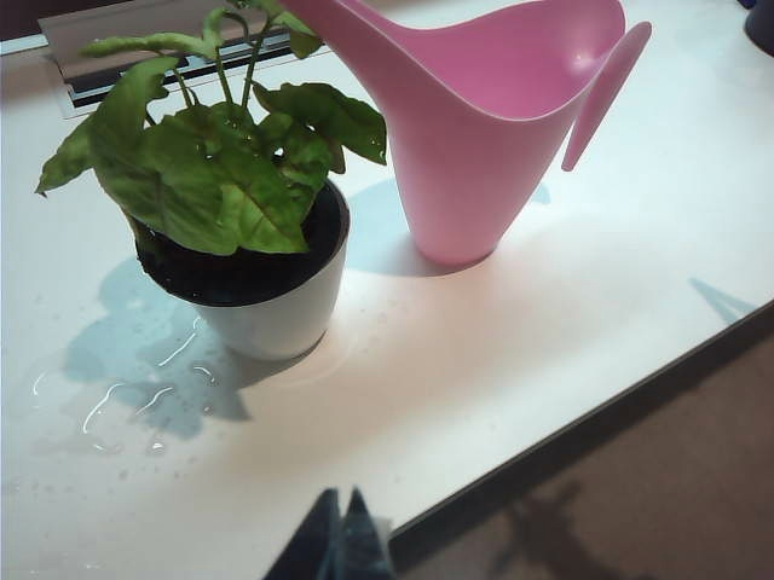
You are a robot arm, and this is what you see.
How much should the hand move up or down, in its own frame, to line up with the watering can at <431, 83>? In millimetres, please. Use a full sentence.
The up/down offset of the watering can at <431, 83> from the tool axis, in the gripper's own frame, is 29 mm up.
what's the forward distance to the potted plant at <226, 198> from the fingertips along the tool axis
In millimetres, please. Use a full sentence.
The gripper's remaining advance to be level with the potted plant at <226, 198> is 180 mm.
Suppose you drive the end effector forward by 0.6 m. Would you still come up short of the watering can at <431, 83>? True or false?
False.
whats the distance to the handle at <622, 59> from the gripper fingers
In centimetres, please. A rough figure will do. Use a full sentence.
The straight-line distance between the gripper tips and the handle at <622, 59> is 40 cm.
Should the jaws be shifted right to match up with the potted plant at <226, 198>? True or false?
False.
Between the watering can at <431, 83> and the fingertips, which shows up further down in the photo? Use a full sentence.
In the photo, the fingertips appear further down.
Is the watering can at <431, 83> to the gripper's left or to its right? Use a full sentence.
Measured against the claw, the watering can at <431, 83> lies right.
